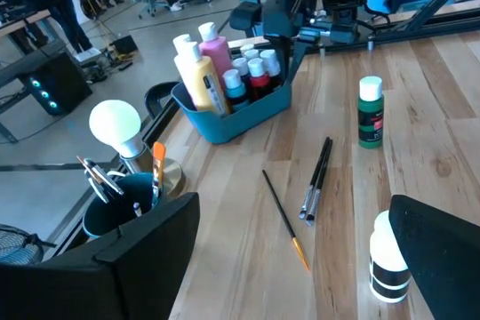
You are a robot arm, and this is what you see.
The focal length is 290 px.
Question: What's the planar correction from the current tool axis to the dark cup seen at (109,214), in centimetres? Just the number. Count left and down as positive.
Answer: (18.1, 10.0)

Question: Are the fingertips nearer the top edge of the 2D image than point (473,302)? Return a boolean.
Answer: True

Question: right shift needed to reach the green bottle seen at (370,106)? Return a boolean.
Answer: True

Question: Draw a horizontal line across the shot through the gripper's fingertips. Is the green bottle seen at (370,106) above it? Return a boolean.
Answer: True

